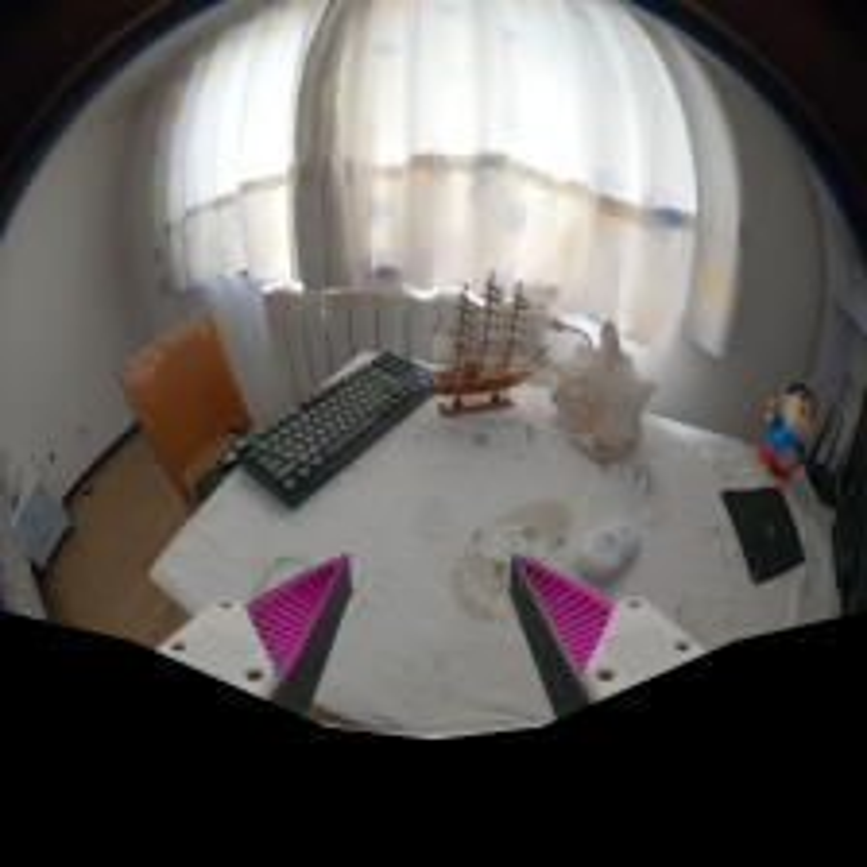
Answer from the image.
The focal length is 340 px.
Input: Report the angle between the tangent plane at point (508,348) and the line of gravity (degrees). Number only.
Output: 4
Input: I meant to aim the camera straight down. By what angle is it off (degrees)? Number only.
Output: 51
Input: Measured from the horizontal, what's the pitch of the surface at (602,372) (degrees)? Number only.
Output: 55
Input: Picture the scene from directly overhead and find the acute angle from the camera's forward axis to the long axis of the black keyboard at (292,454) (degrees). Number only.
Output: 31
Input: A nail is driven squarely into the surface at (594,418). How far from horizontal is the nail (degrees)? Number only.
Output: 14
